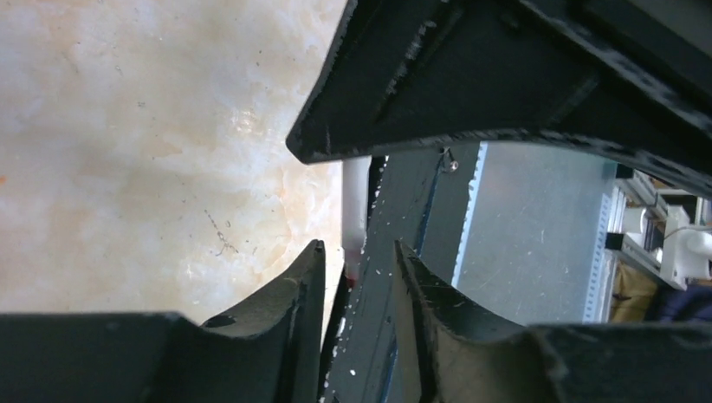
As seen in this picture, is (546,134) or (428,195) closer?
(546,134)

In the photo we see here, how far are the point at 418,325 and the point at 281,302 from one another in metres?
0.032

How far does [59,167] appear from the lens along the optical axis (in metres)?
0.171

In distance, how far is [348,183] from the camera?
13.8 cm

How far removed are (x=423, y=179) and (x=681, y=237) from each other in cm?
74.8

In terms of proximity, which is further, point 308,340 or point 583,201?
point 583,201

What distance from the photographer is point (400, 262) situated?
0.121 metres

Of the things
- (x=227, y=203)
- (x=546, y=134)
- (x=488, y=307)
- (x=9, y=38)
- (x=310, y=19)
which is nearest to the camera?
(x=546, y=134)

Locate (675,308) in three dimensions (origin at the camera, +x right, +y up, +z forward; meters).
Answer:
(0.712, -0.240, 0.818)

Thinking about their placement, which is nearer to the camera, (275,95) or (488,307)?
(275,95)

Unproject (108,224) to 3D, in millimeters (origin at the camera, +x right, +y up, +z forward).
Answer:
(-121, -11, 183)

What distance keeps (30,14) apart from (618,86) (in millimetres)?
221

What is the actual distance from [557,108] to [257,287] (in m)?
0.200

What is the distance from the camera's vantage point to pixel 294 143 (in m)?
0.134

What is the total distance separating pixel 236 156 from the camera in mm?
223

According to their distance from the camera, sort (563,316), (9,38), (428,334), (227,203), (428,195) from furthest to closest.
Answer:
1. (563,316)
2. (428,195)
3. (227,203)
4. (9,38)
5. (428,334)

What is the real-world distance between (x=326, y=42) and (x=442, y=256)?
0.208 m

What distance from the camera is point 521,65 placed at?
9.0 cm

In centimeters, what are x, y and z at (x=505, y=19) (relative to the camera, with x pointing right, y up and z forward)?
(3.6, 4.4, 9.0)

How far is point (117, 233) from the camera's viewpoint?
0.610 feet

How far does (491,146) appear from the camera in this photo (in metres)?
0.392

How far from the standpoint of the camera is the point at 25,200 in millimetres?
164

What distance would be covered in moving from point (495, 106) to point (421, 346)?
0.203 ft
